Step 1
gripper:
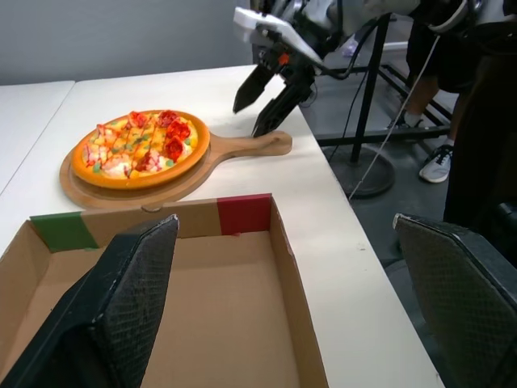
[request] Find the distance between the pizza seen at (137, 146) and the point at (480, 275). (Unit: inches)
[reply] 15.0 inches
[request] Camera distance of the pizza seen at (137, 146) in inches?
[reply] 15.1 inches
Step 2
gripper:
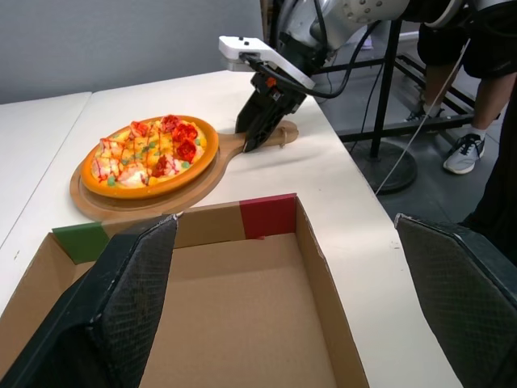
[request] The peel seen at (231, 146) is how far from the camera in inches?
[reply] 15.9 inches
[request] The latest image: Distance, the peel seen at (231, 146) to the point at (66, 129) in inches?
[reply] 12.2 inches
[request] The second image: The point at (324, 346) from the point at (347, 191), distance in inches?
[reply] 6.7 inches
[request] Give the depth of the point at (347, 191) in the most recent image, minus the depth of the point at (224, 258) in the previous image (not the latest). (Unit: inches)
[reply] 2.0 inches
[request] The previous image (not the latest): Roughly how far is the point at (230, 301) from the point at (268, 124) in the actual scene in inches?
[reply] 9.4 inches
